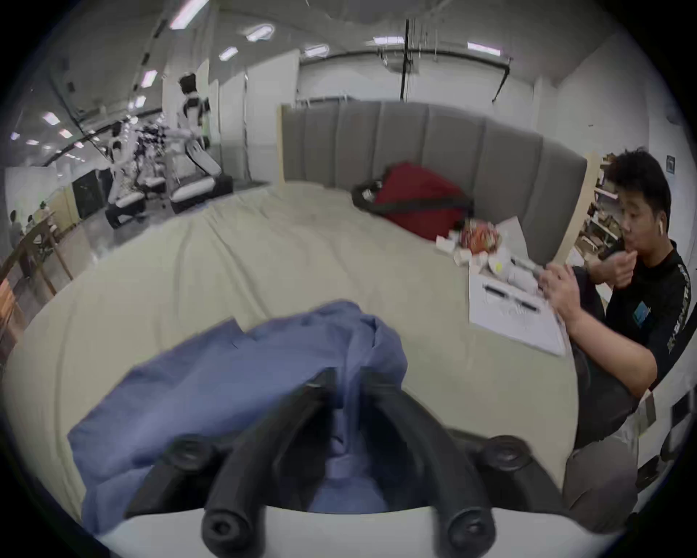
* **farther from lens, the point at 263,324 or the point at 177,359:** The point at 263,324.
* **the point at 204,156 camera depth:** 151.9 cm.
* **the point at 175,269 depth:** 32.2 cm.
